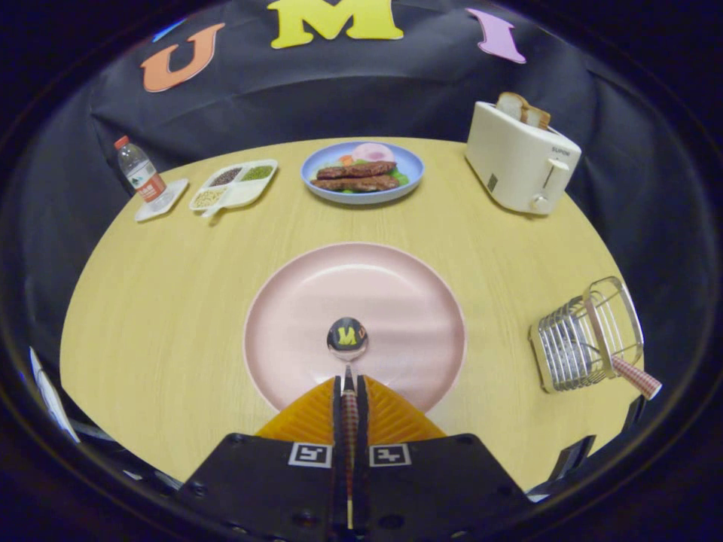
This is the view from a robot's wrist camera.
(1) Compute the depth of the pink plate in camera coordinates. Use mm. A rough figure will do.
Solution: Somewhere near 240 mm.
(2) At which pixel can you see a toaster, and how far away, in mm?
Solution: (522,157), 242 mm
(3) Estimate the extra distance from the camera to the surface at (483,226) compared with the surface at (234,382). Use mm. A rough figure will do.
Solution: Estimated 130 mm.
(4) Tell me how far it is between the surface at (515,177) and the surface at (375,175). Use mm. A rough figure will do.
Solution: About 215 mm, straight-line.
